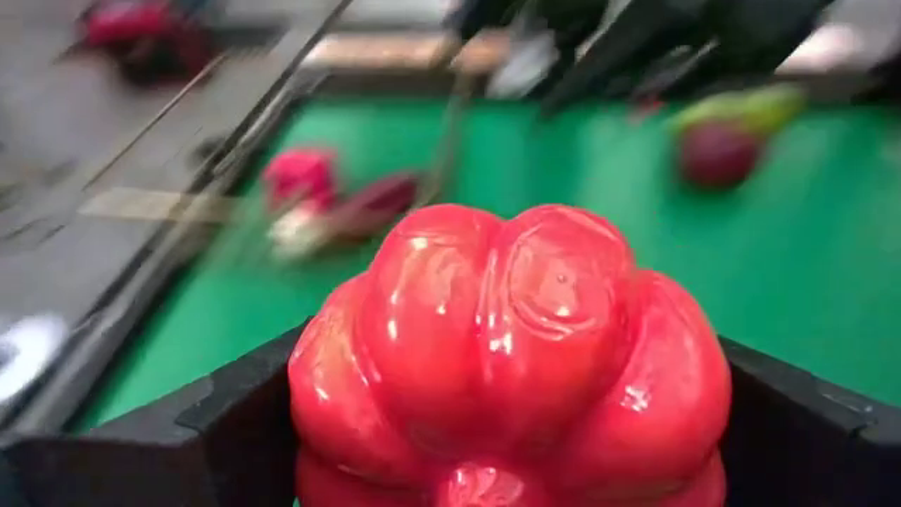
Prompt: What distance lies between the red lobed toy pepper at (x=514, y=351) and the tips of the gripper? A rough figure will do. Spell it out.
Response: two inches

